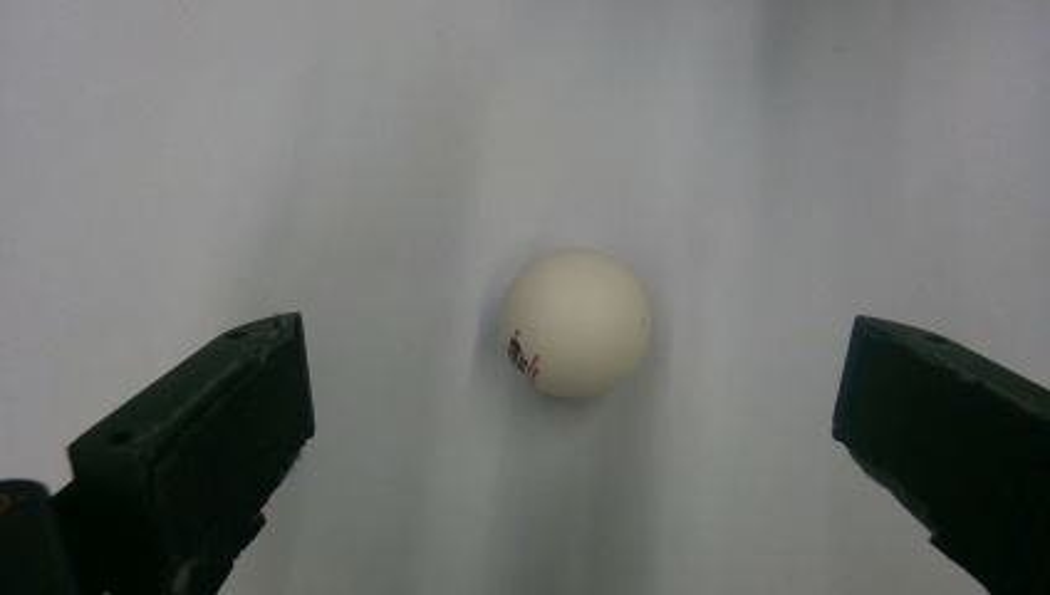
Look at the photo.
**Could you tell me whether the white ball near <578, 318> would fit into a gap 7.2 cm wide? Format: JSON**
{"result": true}

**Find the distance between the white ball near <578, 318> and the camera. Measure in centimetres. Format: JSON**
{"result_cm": 13.3}

